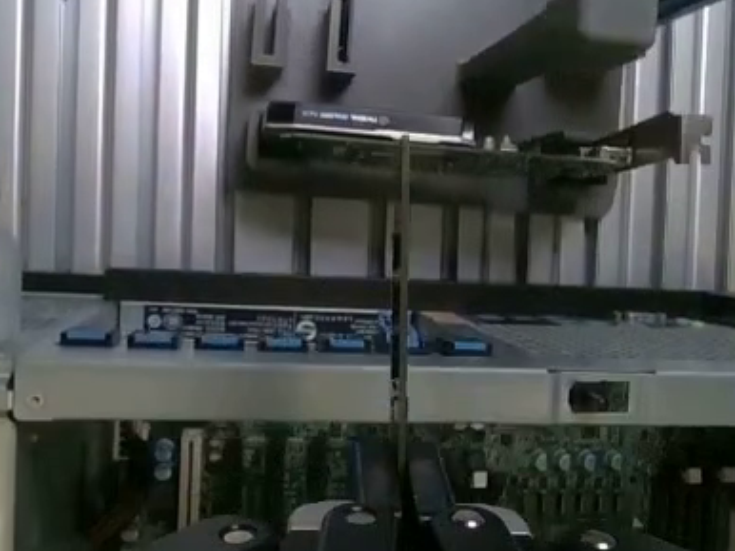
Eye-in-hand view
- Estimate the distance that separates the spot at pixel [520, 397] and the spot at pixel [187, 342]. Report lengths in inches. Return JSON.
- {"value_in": 4.3}
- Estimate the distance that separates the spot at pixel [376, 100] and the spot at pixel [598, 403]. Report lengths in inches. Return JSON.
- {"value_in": 8.0}
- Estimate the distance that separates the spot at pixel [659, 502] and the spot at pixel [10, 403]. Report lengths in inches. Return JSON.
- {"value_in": 13.3}
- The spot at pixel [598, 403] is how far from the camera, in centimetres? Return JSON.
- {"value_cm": 23.7}
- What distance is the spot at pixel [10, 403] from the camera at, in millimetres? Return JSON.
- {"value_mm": 205}
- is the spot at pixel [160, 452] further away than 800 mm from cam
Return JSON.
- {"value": false}
